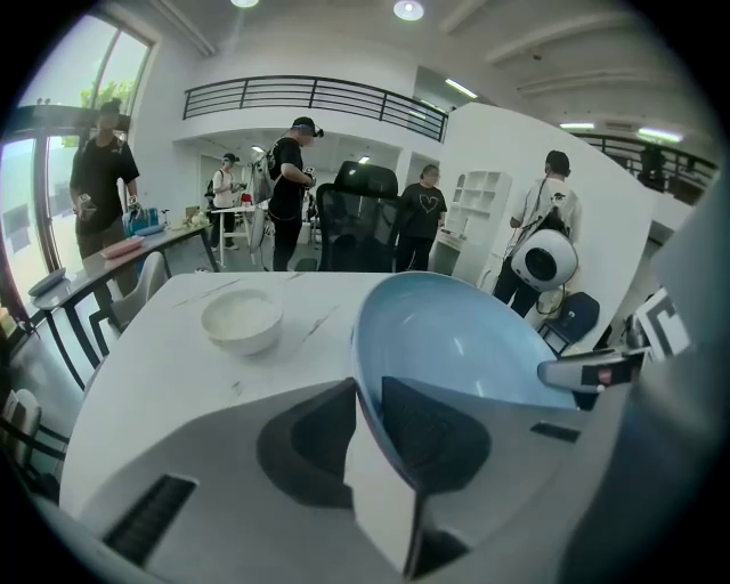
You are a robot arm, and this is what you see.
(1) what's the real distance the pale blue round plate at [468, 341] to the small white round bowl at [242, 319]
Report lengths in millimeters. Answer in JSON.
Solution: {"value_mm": 264}
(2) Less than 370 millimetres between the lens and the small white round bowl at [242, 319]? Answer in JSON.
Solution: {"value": true}
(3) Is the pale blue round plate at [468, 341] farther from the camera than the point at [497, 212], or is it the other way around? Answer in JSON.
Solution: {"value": "point at [497, 212]"}
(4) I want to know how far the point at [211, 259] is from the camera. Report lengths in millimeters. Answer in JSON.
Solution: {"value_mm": 1059}
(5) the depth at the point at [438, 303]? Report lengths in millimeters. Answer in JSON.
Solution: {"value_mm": 162}
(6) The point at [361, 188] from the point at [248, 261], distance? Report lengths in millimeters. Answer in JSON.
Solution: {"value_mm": 2170}
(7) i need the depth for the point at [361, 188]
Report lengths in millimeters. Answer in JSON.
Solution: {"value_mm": 848}
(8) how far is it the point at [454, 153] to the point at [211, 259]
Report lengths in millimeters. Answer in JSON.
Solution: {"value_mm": 4277}
